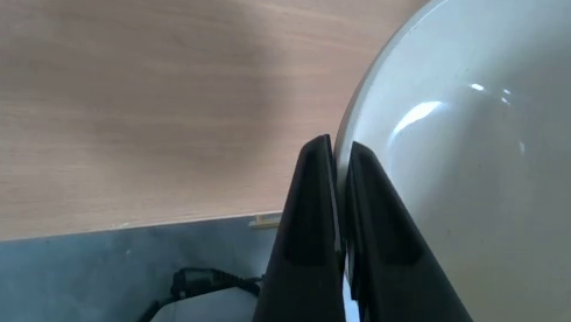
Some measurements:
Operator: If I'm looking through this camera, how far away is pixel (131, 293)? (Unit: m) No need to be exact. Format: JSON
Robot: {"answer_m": 0.88}
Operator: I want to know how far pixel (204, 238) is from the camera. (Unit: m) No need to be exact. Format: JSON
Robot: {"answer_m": 0.97}
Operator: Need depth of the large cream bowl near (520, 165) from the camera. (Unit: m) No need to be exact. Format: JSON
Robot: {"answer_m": 0.17}
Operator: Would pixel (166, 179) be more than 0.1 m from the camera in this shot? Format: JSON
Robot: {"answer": true}
